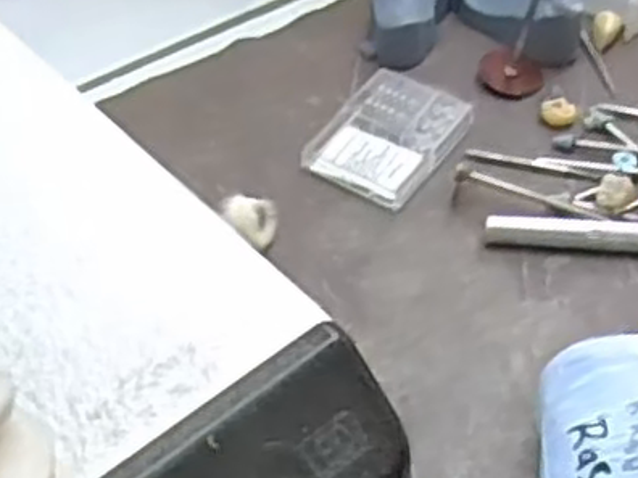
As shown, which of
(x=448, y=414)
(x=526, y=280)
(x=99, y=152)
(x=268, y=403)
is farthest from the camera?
(x=526, y=280)

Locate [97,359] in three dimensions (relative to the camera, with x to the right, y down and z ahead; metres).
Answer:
(-0.039, 0.021, 0.193)

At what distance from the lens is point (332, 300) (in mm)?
289

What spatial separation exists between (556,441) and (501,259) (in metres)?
0.073

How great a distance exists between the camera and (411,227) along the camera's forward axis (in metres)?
0.302

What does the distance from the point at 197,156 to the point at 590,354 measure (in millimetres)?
136

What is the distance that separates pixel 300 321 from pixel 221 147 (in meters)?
0.137

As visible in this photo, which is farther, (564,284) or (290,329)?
(564,284)

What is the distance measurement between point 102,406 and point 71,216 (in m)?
0.047

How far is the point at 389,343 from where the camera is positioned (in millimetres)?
280

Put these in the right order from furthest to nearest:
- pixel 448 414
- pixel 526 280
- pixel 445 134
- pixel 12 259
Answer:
pixel 445 134 → pixel 526 280 → pixel 448 414 → pixel 12 259

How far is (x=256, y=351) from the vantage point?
0.193 m

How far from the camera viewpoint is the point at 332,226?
30.4 centimetres

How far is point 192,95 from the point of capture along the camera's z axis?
0.343 meters

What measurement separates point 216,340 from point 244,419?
17 millimetres

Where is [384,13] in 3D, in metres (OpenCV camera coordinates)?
(0.021, -0.071, 0.340)

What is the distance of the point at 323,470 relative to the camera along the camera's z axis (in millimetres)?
190

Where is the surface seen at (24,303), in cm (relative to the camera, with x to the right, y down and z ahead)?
(-5.4, 1.2, 20.2)

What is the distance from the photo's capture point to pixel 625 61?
0.347m

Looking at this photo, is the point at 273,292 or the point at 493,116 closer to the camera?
the point at 273,292

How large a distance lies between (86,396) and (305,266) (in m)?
0.116

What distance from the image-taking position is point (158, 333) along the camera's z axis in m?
0.196
